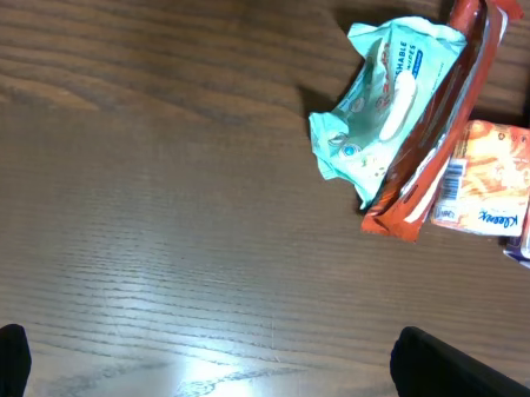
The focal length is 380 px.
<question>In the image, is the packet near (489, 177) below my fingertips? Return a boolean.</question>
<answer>false</answer>
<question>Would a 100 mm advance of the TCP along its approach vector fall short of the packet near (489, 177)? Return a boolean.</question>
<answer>true</answer>
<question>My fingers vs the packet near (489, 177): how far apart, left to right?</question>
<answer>187 mm right</answer>
